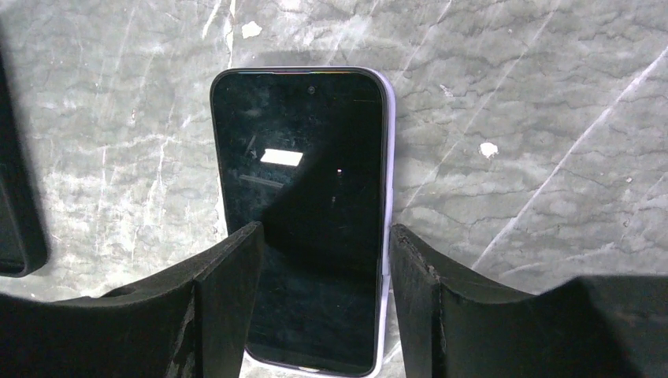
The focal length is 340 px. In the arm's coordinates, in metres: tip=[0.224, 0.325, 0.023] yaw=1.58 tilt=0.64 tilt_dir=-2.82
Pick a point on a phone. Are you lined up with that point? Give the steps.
Phone: pixel (305, 118)
Spot straight below the gripper: (327, 230)
Gap right in the image ≈ -0.007 m
Gap up in the image ≈ 0.048 m
Image right, in the arm's axes = (cos(yaw), sin(yaw)) = (cos(1.58), sin(1.58)) = (-0.009, 1.000)
Image up, in the arm's axes = (-sin(yaw), cos(yaw)) = (-1.000, -0.009)
Move = gap right * image right + gap up * image up = -0.007 * (-0.009, 1.000) + 0.048 * (-1.000, -0.009) = (-0.048, -0.007) m
Goal = tip + move = (0.224, 0.325) + (-0.048, -0.007) = (0.176, 0.318) m
Distance to move = sqrt((-0.048)^2 + (-0.007)^2) = 0.049 m
Lined up (within 0.02 m)? 0.049 >= 0.02, so no
